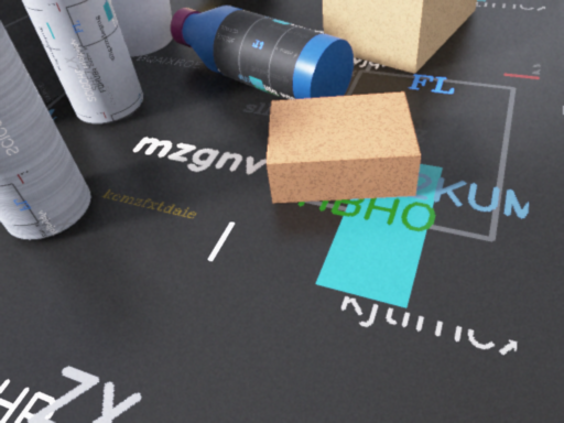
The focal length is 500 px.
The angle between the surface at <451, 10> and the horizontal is 90°.
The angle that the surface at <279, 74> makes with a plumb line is 15°.
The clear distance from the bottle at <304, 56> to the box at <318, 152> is 1.4cm.
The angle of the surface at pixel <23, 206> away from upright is 0°.
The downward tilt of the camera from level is 46°.
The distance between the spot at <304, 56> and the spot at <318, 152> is 8.5cm.
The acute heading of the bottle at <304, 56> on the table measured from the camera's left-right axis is 40°.
